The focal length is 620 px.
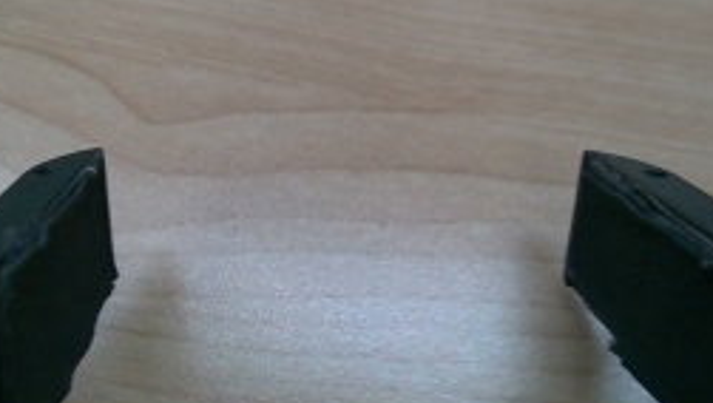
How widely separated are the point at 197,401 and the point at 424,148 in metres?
0.062

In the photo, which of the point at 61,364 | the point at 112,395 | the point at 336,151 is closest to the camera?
the point at 61,364

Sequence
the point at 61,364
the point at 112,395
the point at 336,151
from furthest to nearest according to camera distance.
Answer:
1. the point at 336,151
2. the point at 112,395
3. the point at 61,364

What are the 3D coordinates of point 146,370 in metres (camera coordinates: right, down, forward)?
(-0.035, 0.028, 0.103)

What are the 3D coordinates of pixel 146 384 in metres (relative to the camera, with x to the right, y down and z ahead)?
(-0.035, 0.030, 0.102)

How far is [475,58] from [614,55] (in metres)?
0.029

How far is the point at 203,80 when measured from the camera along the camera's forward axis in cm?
12.7

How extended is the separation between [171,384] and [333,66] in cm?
7.0

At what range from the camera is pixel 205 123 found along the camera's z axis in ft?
0.403

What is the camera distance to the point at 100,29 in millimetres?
132

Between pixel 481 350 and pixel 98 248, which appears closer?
pixel 98 248

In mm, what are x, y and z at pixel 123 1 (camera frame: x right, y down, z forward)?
(-54, -46, 135)

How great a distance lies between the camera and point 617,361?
108 millimetres

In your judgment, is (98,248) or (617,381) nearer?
(98,248)

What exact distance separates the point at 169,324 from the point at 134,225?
2.0cm

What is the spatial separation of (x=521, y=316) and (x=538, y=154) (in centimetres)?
3.2

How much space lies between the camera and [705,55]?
0.134 meters

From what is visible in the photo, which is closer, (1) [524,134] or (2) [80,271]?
(2) [80,271]

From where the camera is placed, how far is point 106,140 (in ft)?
0.395

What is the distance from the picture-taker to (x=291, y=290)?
11.0 centimetres

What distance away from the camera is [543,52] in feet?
0.435

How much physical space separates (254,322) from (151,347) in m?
0.018

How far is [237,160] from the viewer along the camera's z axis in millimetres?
120
